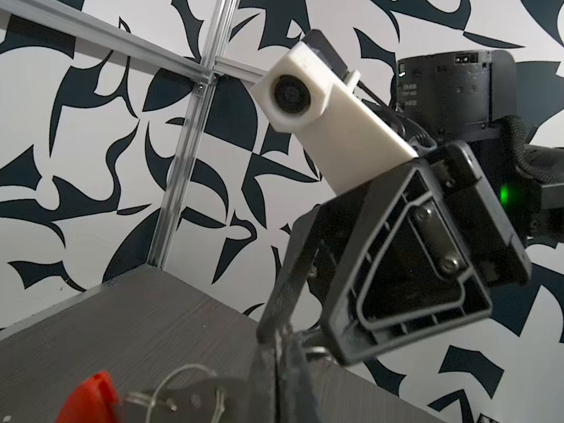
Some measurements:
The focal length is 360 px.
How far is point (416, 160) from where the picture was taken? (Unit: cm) about 15.4 cm
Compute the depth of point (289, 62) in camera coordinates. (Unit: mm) about 160 mm
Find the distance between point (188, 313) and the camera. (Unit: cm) about 69.2 cm
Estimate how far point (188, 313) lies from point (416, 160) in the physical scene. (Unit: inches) about 24.4 in
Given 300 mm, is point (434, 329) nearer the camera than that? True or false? true
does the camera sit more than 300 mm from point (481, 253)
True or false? false
